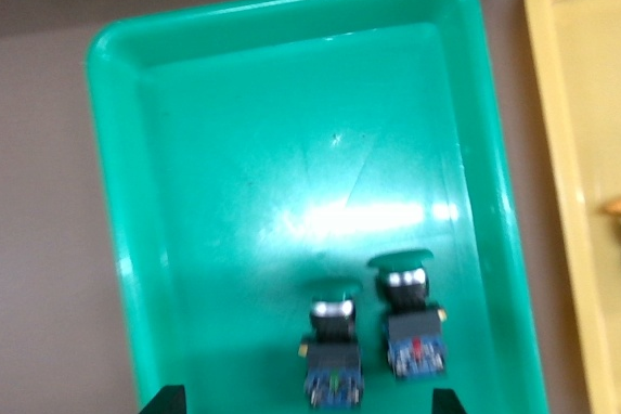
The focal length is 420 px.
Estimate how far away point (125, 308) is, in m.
0.26
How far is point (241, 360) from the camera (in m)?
0.29
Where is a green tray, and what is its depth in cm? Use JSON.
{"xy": [290, 137], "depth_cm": 28.7}
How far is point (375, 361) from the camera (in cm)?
28.7
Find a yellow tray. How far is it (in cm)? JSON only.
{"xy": [609, 41], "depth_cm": 28.6}
